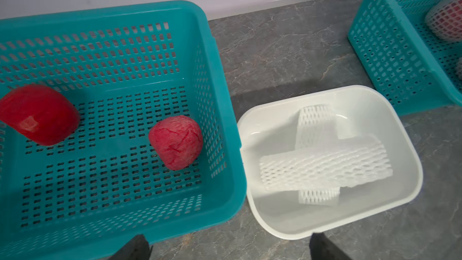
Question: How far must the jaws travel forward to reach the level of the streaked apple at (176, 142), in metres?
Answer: 0.134m from the fingertips.

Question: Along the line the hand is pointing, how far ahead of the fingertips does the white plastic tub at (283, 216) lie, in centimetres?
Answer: About 12.8cm along the axis.

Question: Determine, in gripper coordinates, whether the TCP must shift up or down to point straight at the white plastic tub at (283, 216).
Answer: Go down.

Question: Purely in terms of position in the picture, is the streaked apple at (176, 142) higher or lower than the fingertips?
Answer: In the picture, the streaked apple at (176, 142) appears higher than the fingertips.

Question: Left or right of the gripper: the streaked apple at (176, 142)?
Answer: Left!

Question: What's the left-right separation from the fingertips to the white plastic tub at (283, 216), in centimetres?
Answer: 8.9cm to the right, more or less.

